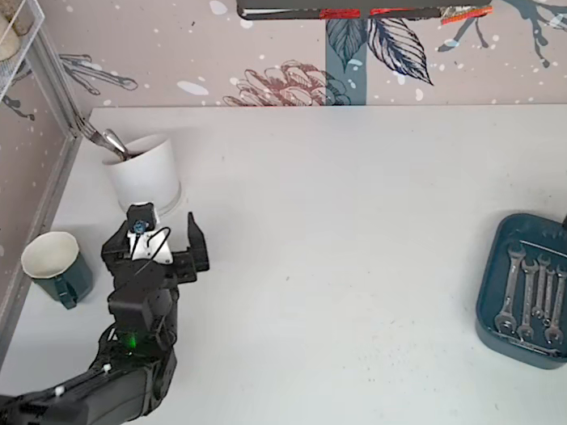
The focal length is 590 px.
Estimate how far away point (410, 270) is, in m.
0.990
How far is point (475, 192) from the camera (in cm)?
111.4
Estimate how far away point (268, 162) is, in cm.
116.0
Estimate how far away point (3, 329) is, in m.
0.990
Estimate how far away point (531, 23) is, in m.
1.152
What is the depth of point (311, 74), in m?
1.225
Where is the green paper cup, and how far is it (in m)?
(52, 258), 0.934 m
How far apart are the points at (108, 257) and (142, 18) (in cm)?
50.8
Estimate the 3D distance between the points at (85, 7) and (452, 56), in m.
0.719
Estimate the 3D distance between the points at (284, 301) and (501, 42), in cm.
66.6
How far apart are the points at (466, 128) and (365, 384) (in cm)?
57.2
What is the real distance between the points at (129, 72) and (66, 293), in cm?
50.5
